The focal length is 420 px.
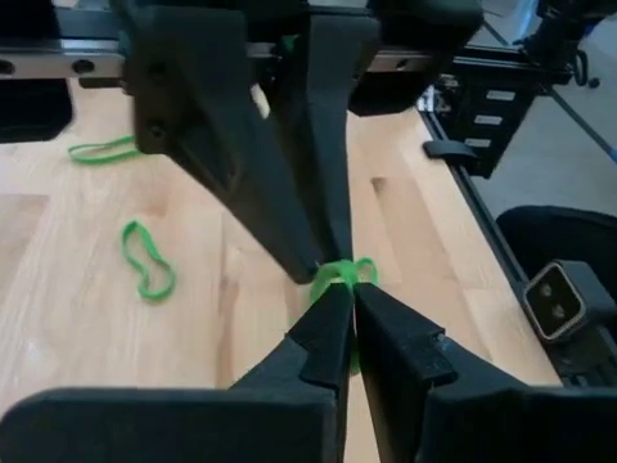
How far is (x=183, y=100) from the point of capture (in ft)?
0.417

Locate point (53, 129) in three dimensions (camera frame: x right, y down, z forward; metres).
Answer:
(-0.085, -0.034, 0.140)

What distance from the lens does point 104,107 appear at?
44.2 cm

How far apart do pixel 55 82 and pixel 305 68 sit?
81 millimetres

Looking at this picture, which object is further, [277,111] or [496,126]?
[496,126]

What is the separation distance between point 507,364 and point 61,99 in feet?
0.974

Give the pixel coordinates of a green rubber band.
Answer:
(342, 273)

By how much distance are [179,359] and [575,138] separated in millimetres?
2571

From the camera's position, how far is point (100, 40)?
122mm

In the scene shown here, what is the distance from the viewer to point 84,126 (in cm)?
41.4

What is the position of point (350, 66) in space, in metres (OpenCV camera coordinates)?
(0.013, -0.052, 0.132)

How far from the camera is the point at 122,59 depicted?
123mm

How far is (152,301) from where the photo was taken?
0.286 m

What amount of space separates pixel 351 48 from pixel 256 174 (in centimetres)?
5.3

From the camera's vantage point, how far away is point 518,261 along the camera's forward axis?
387 mm

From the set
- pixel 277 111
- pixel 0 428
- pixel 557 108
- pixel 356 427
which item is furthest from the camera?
pixel 557 108

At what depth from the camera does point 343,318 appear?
3.28 inches

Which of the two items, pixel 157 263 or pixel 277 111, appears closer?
pixel 277 111
